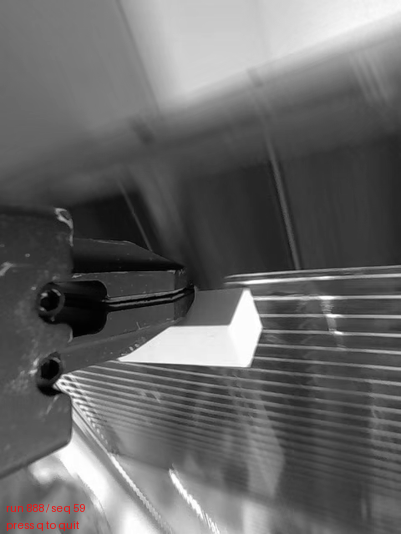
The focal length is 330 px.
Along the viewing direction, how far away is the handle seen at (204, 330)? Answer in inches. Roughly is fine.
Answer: 4
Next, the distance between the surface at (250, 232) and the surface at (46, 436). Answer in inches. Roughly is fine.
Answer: 3
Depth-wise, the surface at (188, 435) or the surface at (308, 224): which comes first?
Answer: surface at (308, 224)
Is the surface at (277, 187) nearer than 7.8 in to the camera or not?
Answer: yes
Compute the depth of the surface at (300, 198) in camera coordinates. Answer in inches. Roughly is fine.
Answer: 4
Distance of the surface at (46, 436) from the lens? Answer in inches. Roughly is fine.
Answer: 2
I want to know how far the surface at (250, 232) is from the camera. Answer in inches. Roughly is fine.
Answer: 4
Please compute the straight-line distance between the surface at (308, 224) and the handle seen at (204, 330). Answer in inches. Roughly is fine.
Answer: 2
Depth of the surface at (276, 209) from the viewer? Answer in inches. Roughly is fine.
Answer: 4
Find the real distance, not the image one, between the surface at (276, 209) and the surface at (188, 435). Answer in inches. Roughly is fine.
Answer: 6
